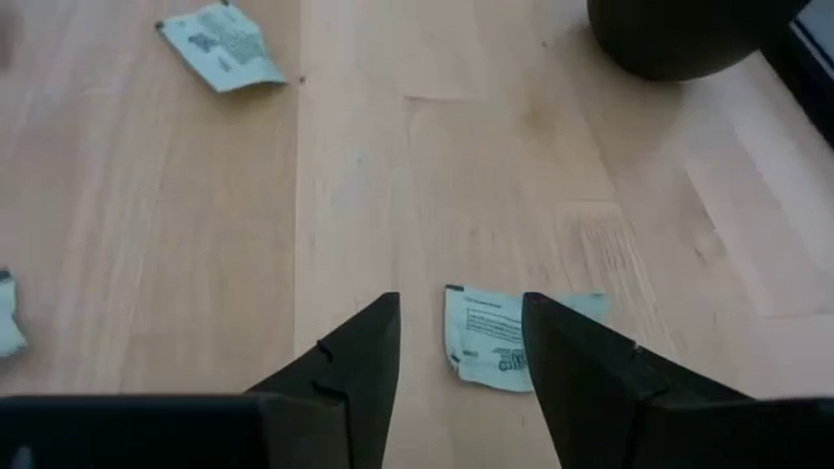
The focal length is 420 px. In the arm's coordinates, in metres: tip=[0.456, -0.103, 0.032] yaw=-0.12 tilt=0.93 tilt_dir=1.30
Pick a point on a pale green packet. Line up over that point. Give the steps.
Pale green packet: at (213, 34)
Going straight down, the gripper lands at: (429, 350)
Gap right in the picture ≈ -0.097 m
Gap up in the picture ≈ 0.128 m
Picture right, in the arm's axes = (cos(yaw), sin(yaw)) = (cos(-0.12), sin(-0.12)) = (0.993, -0.120)
Picture up, in the arm's axes = (-sin(yaw), cos(yaw)) = (0.120, 0.993)
Move = gap right × picture right + gap up × picture up = -0.097 × (0.993, -0.120) + 0.128 × (0.120, 0.993) = (-0.081, 0.139) m
New position = tip + move = (0.456, -0.103) + (-0.081, 0.139) = (0.375, 0.036) m
Distance to move = √((-0.081)² + 0.139²) = 0.161 m
Lined up before the move (within 0.02 m)? 0.161 ≥ 0.02, so no
